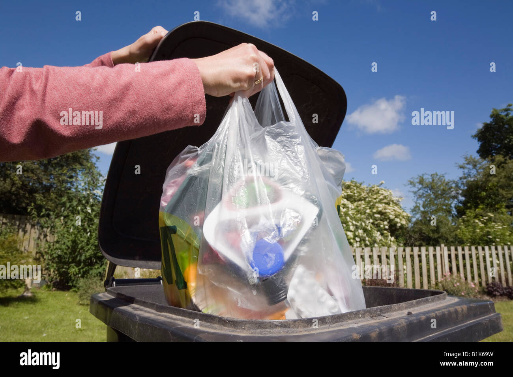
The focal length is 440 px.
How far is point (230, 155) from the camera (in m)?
0.628
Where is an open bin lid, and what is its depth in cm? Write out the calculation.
Pixel: (161, 148)
Opposite edges: (98, 232), (295, 56)
Span in pixels = sqrt((295 - 98)^2 + (232 - 56)^2) = 264 px
True span: about 52.5 cm
Distance = focal length * true span / span in pixels = 440 * 52.5 / 264 = 87.5 cm
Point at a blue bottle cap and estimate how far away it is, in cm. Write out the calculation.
Pixel: (267, 258)
Opposite edges: (267, 240), (267, 277)
Span in pixels = 277 - 240 = 37 px
True span: about 4.6 cm
Distance = focal length * true span / span in pixels = 440 * 4.6 / 37 = 54.7 cm
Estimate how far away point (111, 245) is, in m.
0.901
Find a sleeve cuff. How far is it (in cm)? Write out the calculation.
Pixel: (195, 91)
Opposite edges: (189, 58), (201, 124)
Span in pixels = sqrt((201 - 189)^2 + (124 - 58)^2) = 67 px
True span: about 8.2 cm
Distance = focal length * true span / span in pixels = 440 * 8.2 / 67 = 53.9 cm
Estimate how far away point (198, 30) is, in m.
0.729
